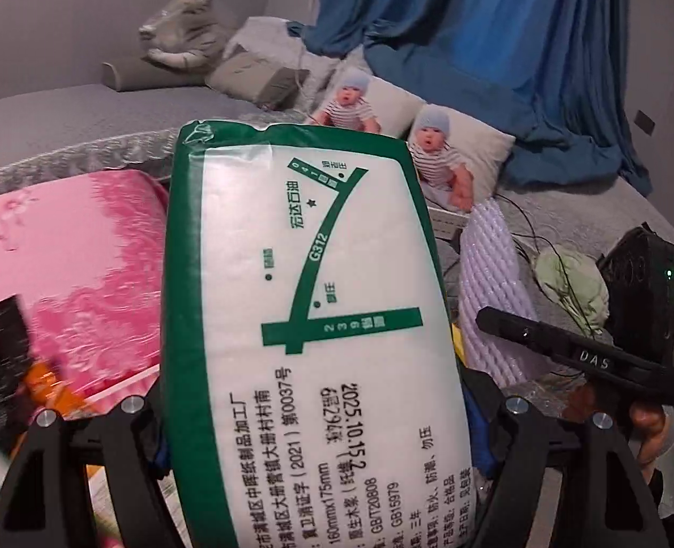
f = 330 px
Depth comparison of the spot at (322, 296) and the spot at (177, 57): the farther is the spot at (177, 57).
In the depth comparison of the spot at (245, 100) and the spot at (60, 388), the closer one is the spot at (60, 388).
From where the picture was taken, the spot at (396, 504) is about 3 in away.
The depth of the spot at (394, 446) is 3 in.
